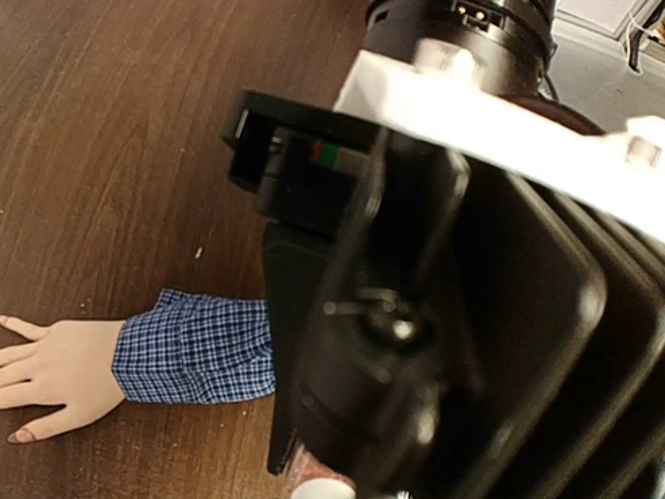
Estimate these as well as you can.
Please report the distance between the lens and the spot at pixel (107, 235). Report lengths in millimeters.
372 millimetres

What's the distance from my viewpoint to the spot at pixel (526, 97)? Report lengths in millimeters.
115 millimetres

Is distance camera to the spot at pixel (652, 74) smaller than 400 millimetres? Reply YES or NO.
NO

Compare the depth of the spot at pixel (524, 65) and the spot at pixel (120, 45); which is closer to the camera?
the spot at pixel (524, 65)

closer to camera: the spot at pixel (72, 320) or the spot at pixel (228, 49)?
the spot at pixel (72, 320)

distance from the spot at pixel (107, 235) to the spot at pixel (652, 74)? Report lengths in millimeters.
710 millimetres

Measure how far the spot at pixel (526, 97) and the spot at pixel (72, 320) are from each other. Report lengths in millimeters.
372 millimetres

